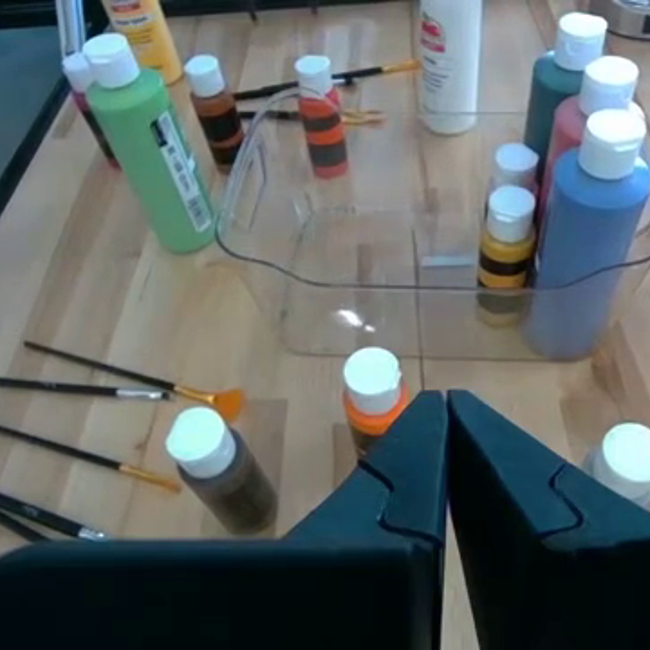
### If the camera stays put, does the smooth white cap at (580,33) need to go right or left to end up horizontally centred?
left

### Is the green paint bottle at (127,96) too broad to fit between fingers with a 7.8 centimeters opening?
no

### Left or right: which way does the white bottle at (452,60) travel to reach the green paint bottle at (127,96) in this shot?
left

